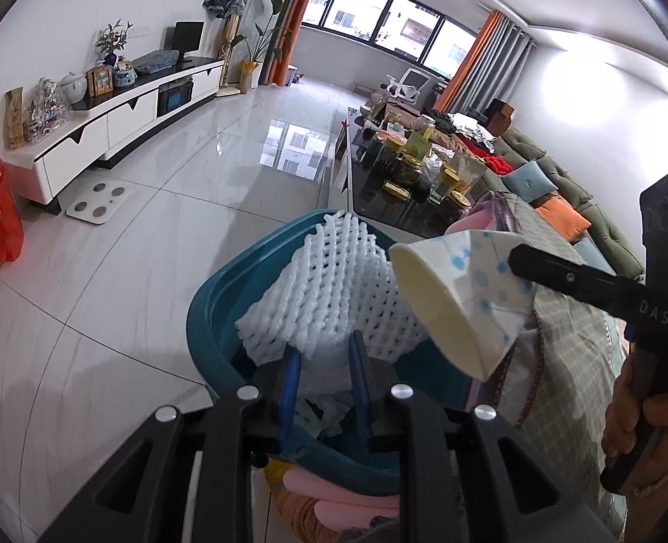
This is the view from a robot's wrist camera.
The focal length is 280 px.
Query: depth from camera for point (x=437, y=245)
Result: Estimated at 15.3cm.
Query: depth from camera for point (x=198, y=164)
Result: Estimated at 131.7cm.
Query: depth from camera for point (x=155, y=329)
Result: Estimated at 71.5cm.
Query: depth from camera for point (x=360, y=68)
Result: Estimated at 340.6cm.
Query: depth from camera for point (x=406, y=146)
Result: Estimated at 108.5cm.
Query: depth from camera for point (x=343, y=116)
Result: Estimated at 262.5cm.
